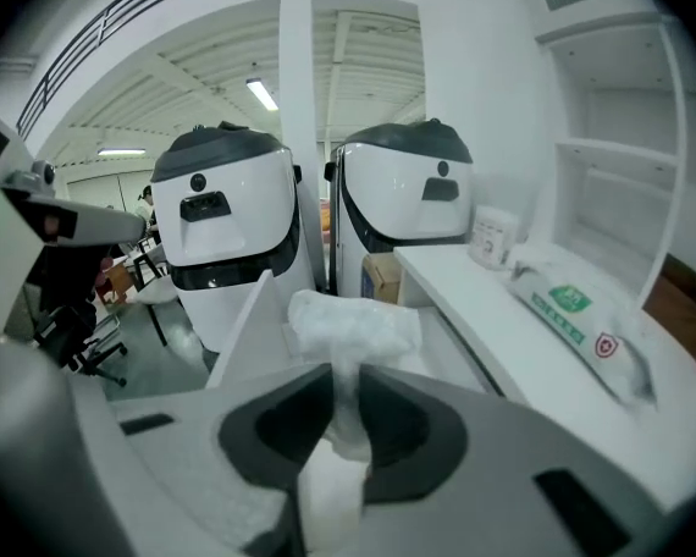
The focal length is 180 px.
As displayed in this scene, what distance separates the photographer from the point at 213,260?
20.40 inches

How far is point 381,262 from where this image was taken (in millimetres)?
428

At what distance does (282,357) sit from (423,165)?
25.62 inches

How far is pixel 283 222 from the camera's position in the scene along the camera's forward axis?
590mm

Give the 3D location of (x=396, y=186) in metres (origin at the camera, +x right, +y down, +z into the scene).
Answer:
(0.153, -0.295, 0.541)

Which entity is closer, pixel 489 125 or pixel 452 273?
pixel 452 273

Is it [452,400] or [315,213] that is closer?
[452,400]

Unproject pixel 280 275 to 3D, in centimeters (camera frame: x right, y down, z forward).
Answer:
(-23.4, -1.0, 61.8)

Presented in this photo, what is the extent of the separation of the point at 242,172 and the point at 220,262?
0.940 feet

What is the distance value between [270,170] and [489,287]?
0.617 metres

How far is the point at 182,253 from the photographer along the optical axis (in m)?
0.486

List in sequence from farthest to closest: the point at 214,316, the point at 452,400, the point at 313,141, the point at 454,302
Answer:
1. the point at 313,141
2. the point at 214,316
3. the point at 454,302
4. the point at 452,400

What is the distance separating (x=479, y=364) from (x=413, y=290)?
0.170 m

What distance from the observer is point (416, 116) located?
2910mm

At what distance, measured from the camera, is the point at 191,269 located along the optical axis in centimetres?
52.0

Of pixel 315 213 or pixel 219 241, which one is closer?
pixel 219 241

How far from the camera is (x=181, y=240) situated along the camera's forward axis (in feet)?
1.544

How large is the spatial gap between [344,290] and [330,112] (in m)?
4.278

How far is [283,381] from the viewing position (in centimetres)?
8.2

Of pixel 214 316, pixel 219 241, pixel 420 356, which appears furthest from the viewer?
pixel 214 316

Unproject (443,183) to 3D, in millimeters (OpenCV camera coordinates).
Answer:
(333, -330, 557)

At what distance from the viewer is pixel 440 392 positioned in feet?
0.220

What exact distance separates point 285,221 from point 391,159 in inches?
15.86
